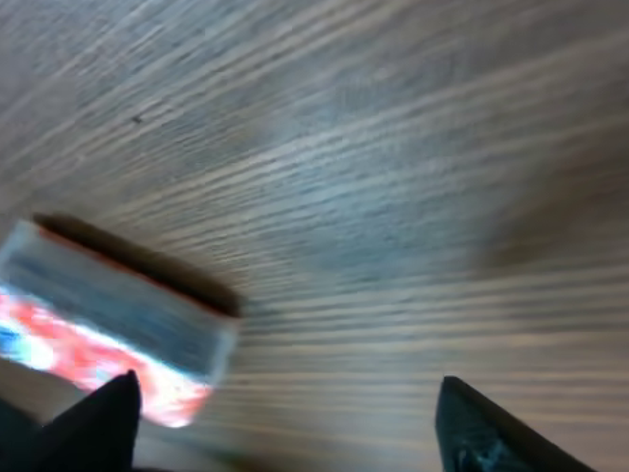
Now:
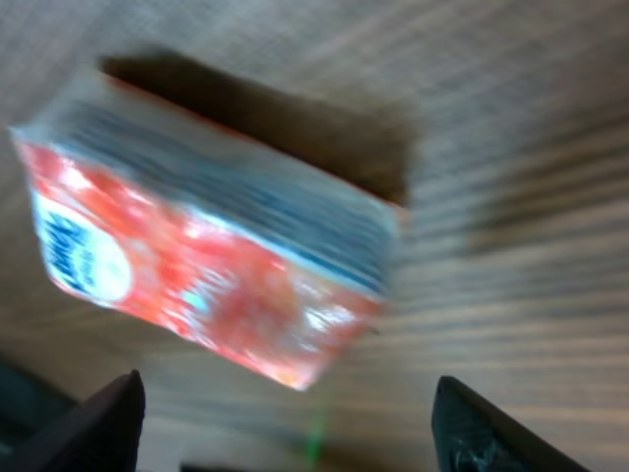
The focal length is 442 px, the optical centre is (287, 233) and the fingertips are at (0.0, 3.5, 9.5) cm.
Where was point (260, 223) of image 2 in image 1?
[133, 339]
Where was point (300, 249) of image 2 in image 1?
[157, 355]
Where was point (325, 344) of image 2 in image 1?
[182, 407]
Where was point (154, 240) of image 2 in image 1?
[65, 342]
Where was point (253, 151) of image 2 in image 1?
[134, 282]
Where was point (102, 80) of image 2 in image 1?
[33, 232]
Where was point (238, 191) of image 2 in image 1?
[120, 317]
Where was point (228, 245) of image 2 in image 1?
[113, 350]
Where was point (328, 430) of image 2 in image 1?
[230, 445]
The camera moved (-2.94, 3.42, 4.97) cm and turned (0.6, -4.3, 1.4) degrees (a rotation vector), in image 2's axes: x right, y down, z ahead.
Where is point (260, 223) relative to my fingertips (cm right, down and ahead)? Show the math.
Match in image 1: (133, 339)
Lens distortion: small
With the camera's turn undone = (133, 339) rotated by (-0.6, 4.3, -1.4) degrees = (172, 345)
Disparity in y = 345 - 223 = 122 px
Pixels from centre = 345 - 233 = 112 px
Depth = (focal length * move down - pixels from centre * move ahead) / disparity = (442 * 3.42 - 112 * 4.97) / 122 = (1511.64 - 556.64) / 122 = 955 / 122 = 7.8 cm
Right of the camera = (x - centre x) * depth / focal length = (260 - 287) * 7.8 / 442 = -0.5 cm
Down from the camera = (y - centre y) * depth / focal length = (223 - 233) * 7.8 / 442 = -0.2 cm
Offset = (right, down, depth) - fingertips = (-0.5, -0.2, 7.8) - (0.0, 3.5, 9.5) = (-0.5, -3.7, -1.7) cm
Between the fingers? no
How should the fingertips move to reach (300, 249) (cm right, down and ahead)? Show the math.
Match in image 1: (157, 355)
Lens distortion: small
With the camera's turn undone = (157, 355) rotated by (-0.6, 4.3, -1.4) degrees = (195, 360)
Disparity in y = 360 - 249 = 111 px
Pixels from centre = 360 - 233 = 127 px
Depth = (focal length * move down - pixels from centre * move ahead) / disparity = (442 * 3.42 - 127 * 4.97) / 111 = (1511.64 - 631.19) / 111 = 880.45 / 111 = 7.9 cm
Right of the camera = (x - centre x) * depth / focal length = (300 - 287) * 7.9 / 442 = 0.2 cm
Down from the camera = (y - centre y) * depth / focal length = (249 - 233) * 7.9 / 442 = 0.3 cm
Offset = (right, down, depth) - fingertips = (0.2, 0.3, 7.9) - (0.0, 3.5, 9.5) = (0.2, -3.2, -1.6) cm
Between the fingers? no
